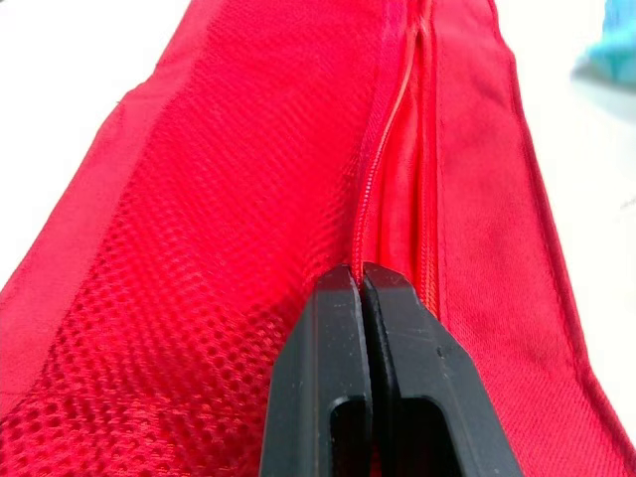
Prompt: 20 centimeters — is the long red cloth pouch @ 180,229 closer than that to the camera? Return JSON.
Response: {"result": true}

Prompt: Need to know how much deeper the point at 86,220 is than the point at 491,320. Measure in centimeters. Return JSON.
Response: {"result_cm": 2.1}

Prompt: The point at 349,27 vs the point at 458,259, which is nearer the lens? Return JSON.
Response: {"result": "point at 458,259"}

Prompt: How far is the point at 517,239 from where the picture was taken? Measure in centimeters. Return JSON.
Response: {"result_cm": 12.1}

